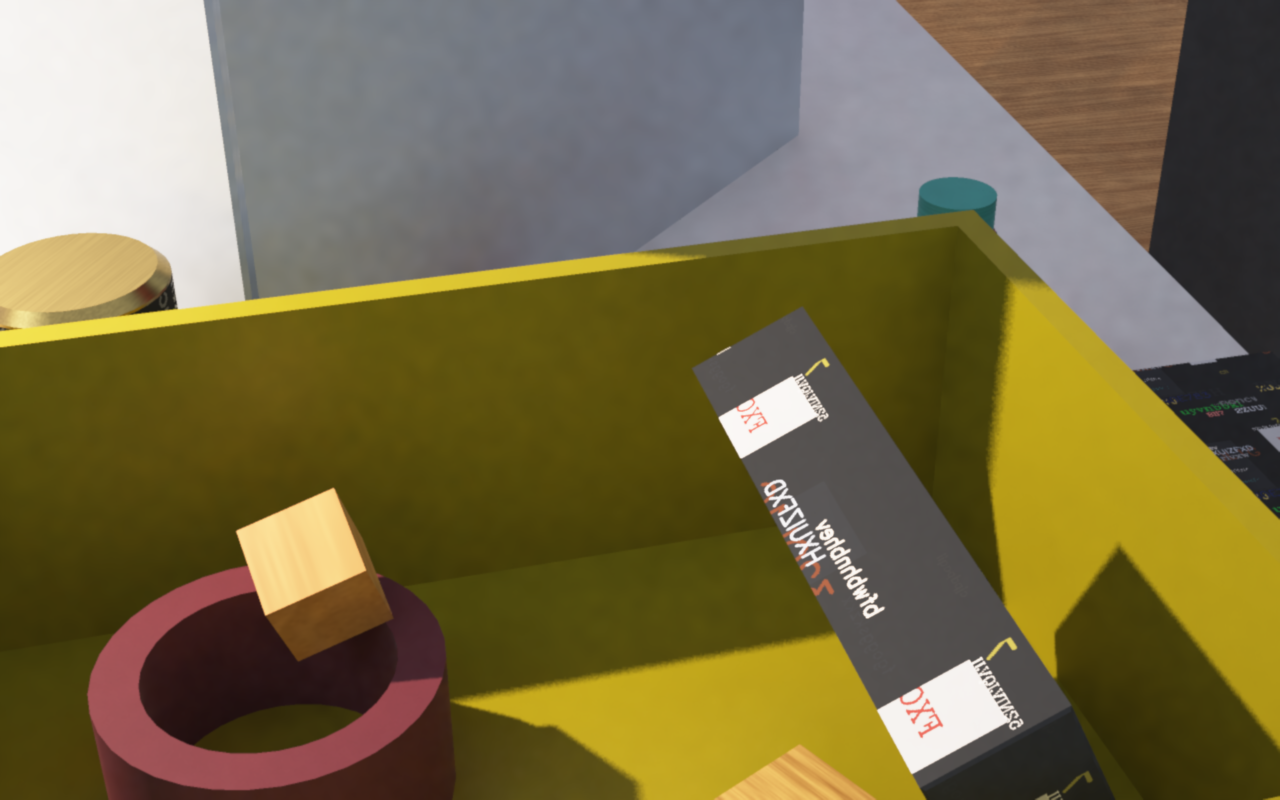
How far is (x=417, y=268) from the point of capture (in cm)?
72.6

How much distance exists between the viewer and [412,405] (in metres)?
0.605

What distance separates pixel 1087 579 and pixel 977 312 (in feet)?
0.346

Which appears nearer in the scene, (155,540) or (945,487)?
(155,540)

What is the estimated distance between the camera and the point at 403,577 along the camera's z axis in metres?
0.640

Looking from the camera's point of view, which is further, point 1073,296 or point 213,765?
point 1073,296

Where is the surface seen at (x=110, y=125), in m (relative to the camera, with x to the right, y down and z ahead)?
(-0.191, -0.099, 0.644)

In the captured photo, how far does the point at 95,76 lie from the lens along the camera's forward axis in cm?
63.6

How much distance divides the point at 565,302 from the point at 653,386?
0.049 m

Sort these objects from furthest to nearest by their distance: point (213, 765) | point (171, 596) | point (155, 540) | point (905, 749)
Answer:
1. point (155, 540)
2. point (171, 596)
3. point (213, 765)
4. point (905, 749)

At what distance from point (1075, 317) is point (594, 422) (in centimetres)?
16.9

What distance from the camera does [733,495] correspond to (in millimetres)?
659

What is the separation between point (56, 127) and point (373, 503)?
0.621 feet

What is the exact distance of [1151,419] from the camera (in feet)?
1.688

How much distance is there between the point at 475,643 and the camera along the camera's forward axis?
0.614 m

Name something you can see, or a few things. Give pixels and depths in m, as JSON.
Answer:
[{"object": "box", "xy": [896, 579], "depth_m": 0.434}]

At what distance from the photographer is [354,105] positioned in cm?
66.4

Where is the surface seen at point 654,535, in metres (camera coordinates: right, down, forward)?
(0.005, 0.050, 0.659)
